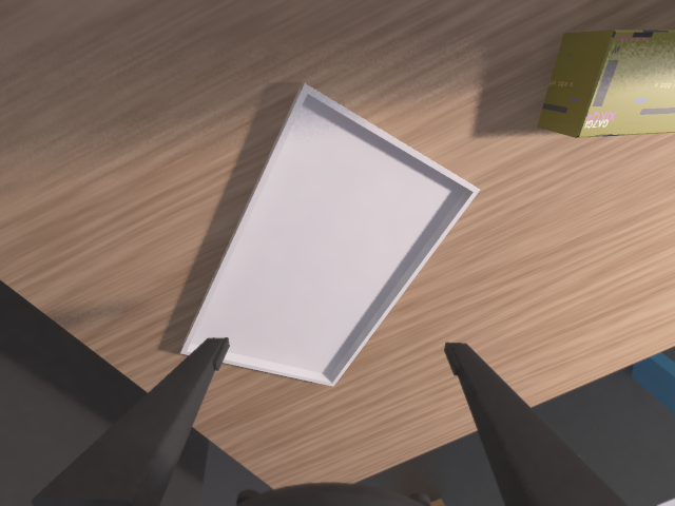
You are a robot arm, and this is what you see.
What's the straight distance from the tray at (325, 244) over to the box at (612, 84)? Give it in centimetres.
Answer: Straight line: 17 centimetres.
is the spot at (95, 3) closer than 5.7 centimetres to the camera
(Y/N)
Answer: N
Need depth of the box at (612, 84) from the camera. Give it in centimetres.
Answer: I'd say 16 centimetres.
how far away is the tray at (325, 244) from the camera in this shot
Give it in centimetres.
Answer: 21 centimetres, roughly.
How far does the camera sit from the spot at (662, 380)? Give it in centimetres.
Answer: About 159 centimetres from the camera.
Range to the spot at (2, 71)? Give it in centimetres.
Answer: Roughly 14 centimetres from the viewpoint.
